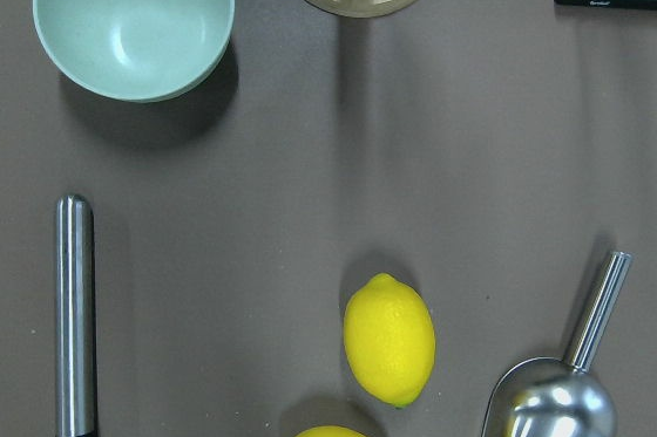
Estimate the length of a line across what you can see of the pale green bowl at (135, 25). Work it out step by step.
True size ≈ 12.9 cm
Edges: (36, 26), (231, 26)
Apparent size = 231 − 36 = 195 px
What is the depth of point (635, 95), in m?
0.442
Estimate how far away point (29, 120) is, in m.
0.412
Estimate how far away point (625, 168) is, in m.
0.438
